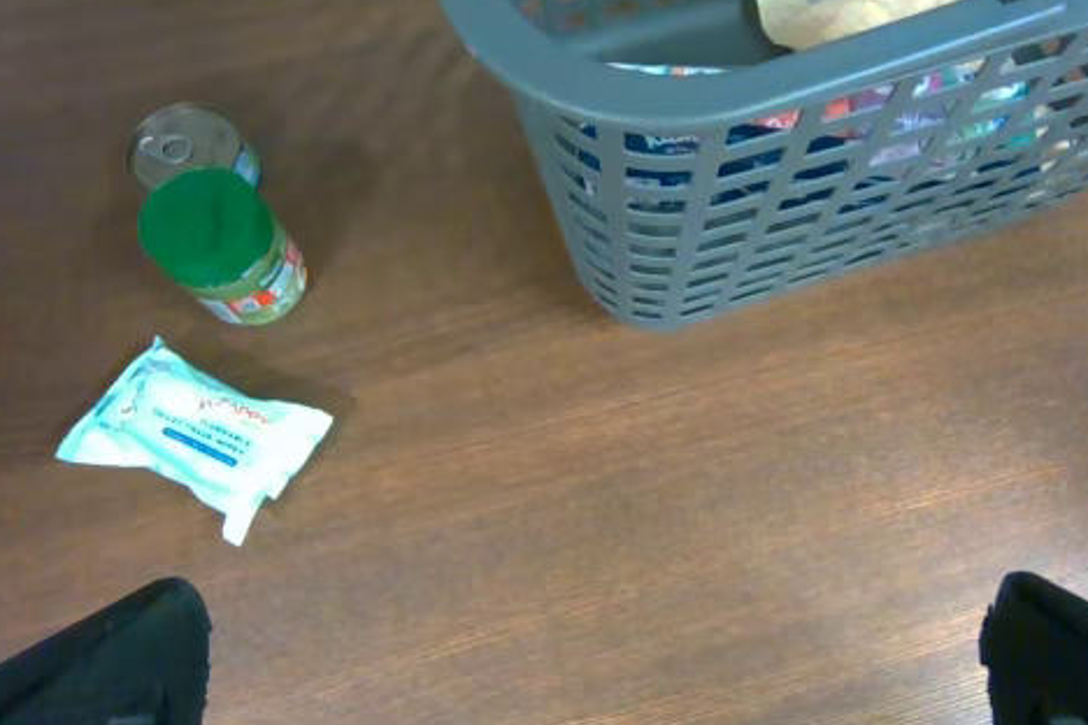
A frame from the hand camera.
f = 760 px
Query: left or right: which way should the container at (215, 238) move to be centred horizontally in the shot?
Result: Right
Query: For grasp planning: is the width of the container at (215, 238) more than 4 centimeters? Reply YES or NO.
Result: YES
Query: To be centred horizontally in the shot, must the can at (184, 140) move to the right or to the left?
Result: Right
